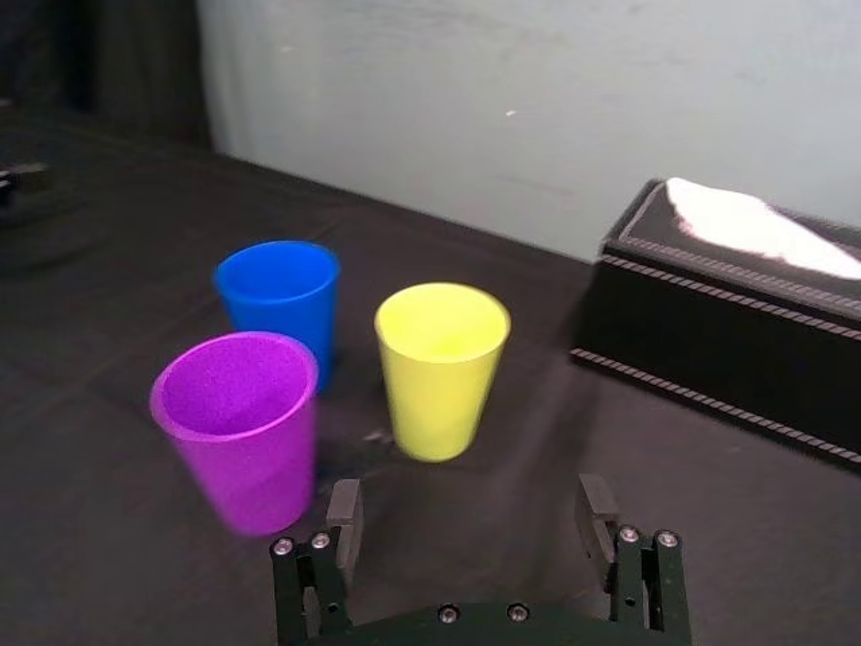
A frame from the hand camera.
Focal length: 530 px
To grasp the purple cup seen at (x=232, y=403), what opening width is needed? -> About 5.9 cm, judging by the image.
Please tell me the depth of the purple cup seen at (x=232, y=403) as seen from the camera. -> The camera is 25.8 cm from the purple cup seen at (x=232, y=403).
